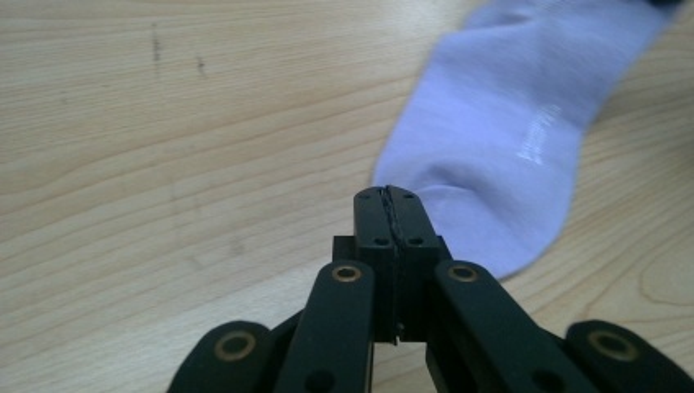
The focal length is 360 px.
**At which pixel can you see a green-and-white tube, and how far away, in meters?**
No green-and-white tube visible.

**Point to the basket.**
No basket in this image.

**Tell me the distance from the camera to the fabric near [500, 154]. Measure in meters. Digits only.**
0.155

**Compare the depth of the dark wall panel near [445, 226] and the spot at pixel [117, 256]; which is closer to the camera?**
Not in the image.

